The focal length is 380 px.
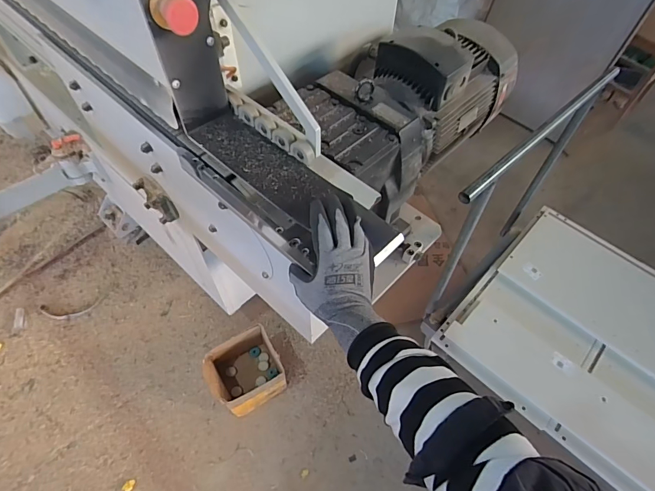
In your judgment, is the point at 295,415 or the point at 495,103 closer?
the point at 495,103

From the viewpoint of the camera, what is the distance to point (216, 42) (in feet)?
1.774

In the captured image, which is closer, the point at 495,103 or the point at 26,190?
the point at 495,103

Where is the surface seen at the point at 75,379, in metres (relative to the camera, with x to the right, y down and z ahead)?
(-0.838, 0.448, 1.309)

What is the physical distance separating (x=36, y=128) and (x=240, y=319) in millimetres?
1050

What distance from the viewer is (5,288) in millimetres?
1493

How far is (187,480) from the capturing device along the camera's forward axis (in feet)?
3.728

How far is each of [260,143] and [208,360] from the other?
2.767 ft

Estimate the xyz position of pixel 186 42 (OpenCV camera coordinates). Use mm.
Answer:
(-176, -255, 502)

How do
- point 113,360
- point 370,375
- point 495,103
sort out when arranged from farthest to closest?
1. point 113,360
2. point 495,103
3. point 370,375

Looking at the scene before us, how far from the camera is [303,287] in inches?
18.37

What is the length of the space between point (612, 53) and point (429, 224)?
1565 millimetres

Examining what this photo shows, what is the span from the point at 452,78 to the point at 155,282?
128.4 cm

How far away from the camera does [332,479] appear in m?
1.149

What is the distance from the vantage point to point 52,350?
4.469 ft

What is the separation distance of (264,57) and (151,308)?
1.199 metres

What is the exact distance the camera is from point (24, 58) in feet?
4.101

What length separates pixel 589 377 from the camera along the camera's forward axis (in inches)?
38.66

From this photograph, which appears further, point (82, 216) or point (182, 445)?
point (82, 216)

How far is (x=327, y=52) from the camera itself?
919mm

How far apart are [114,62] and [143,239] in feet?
3.611

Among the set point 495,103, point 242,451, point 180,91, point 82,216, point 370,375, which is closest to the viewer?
point 370,375

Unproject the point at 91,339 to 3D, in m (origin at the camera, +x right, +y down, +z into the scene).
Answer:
(-0.833, 0.335, 1.391)
